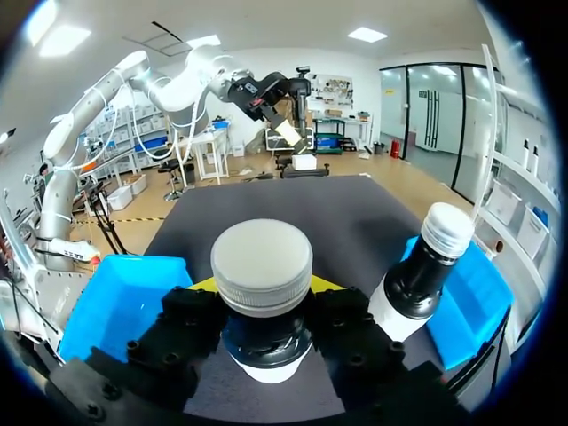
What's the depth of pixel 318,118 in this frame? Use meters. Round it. 3.71 m.
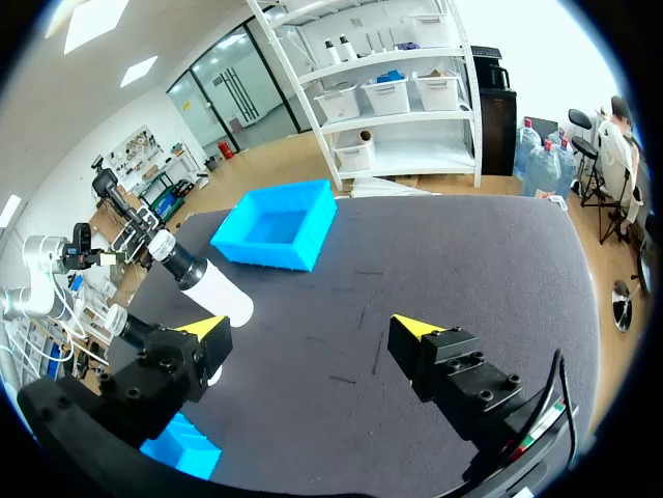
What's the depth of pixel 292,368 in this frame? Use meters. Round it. 0.27 m.
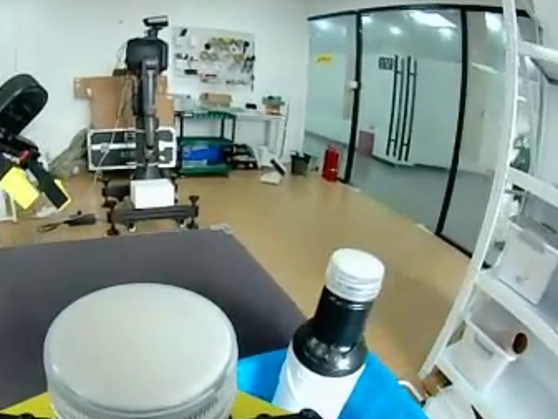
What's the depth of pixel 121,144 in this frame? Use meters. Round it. 3.21 m.
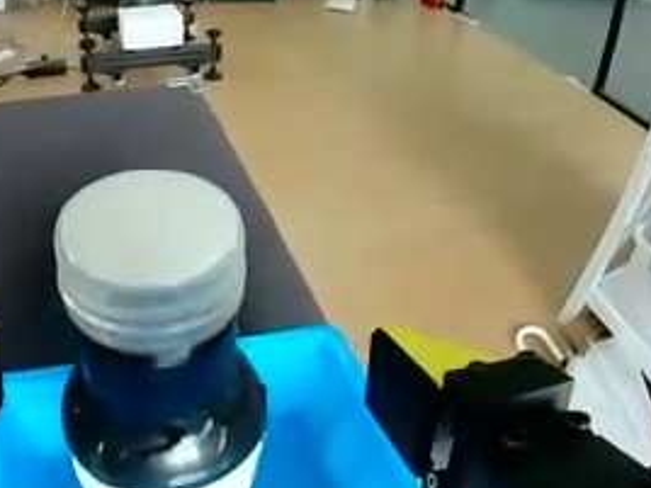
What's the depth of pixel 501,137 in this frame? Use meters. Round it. 2.29 m.
